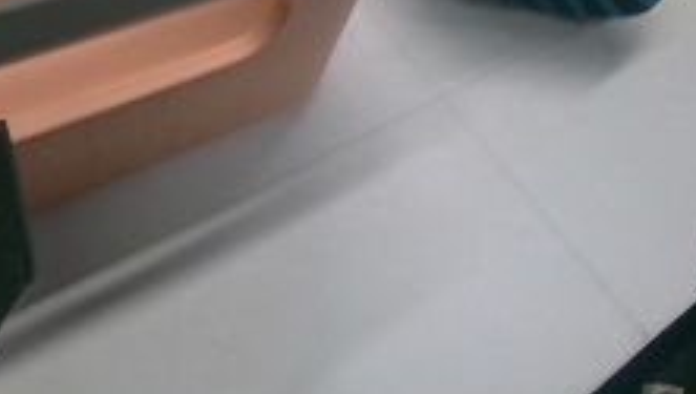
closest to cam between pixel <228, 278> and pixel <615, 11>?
That would be pixel <228, 278>.
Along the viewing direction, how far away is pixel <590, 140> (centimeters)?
Approximately 25.7 centimetres.
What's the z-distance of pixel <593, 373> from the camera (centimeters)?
Looks like 21.0 centimetres.
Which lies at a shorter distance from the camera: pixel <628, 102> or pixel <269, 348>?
The closer one is pixel <269, 348>.
